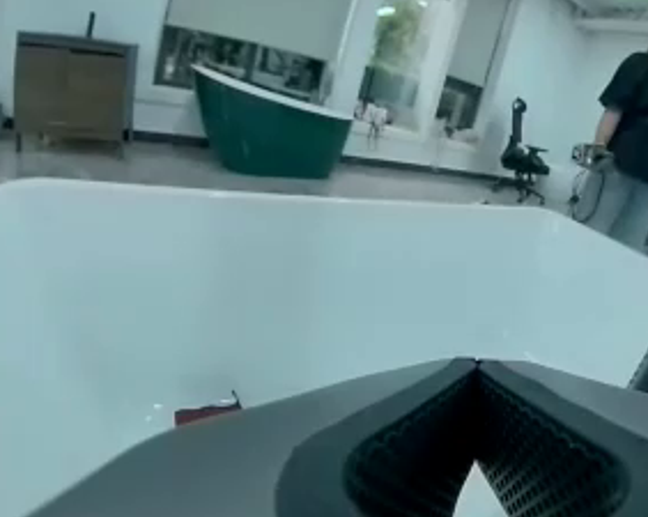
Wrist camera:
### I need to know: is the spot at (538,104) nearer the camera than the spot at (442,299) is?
No.

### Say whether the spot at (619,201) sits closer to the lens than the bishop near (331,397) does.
No bishop visible.

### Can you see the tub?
Yes.

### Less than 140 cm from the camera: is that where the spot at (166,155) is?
No.

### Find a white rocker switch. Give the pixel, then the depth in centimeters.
Not in frame.

